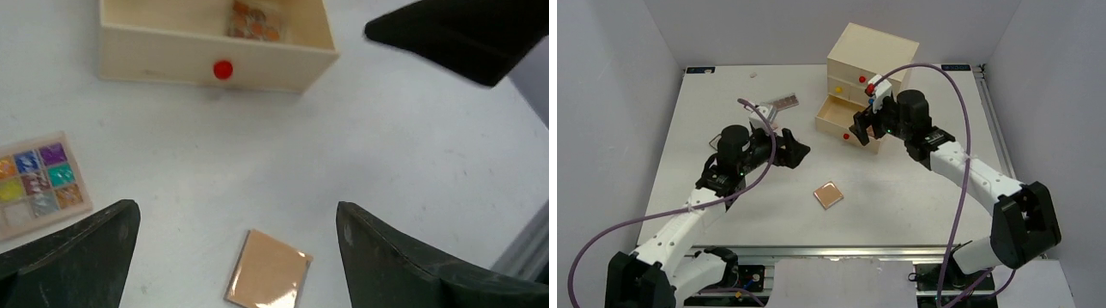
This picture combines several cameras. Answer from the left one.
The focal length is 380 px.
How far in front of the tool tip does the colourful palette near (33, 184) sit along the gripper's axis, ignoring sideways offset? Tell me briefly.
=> Around 9.8 cm forward.
